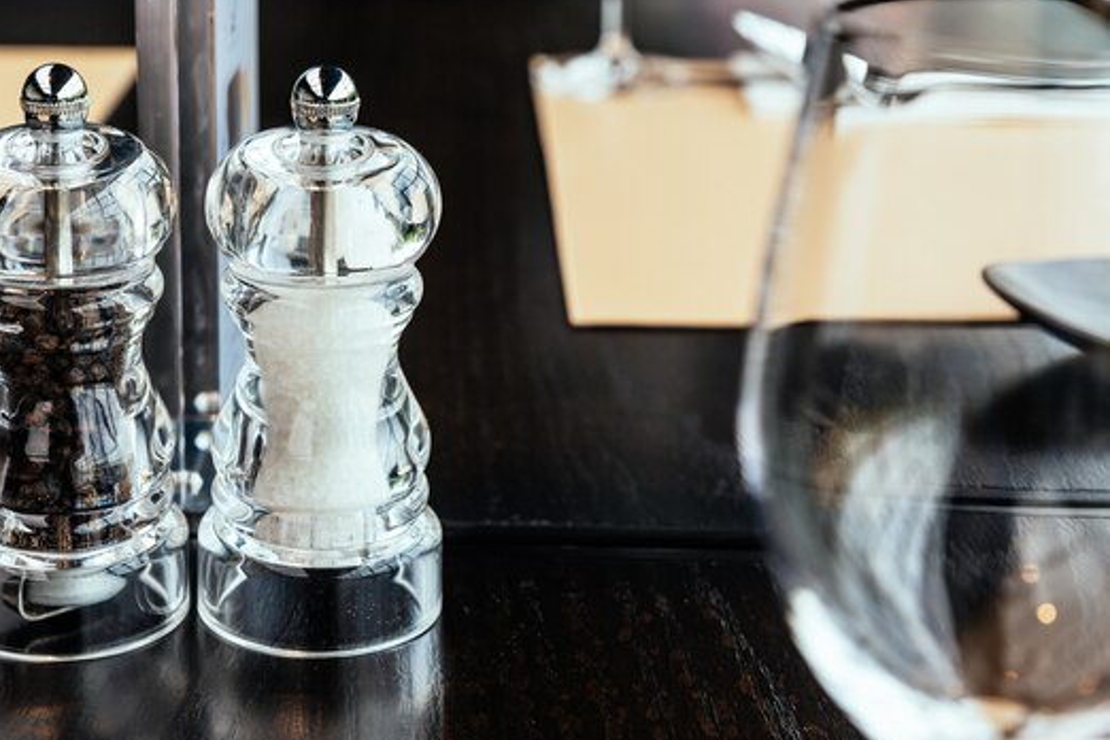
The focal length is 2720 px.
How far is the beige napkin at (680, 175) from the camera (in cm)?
96.9
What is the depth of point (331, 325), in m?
0.585
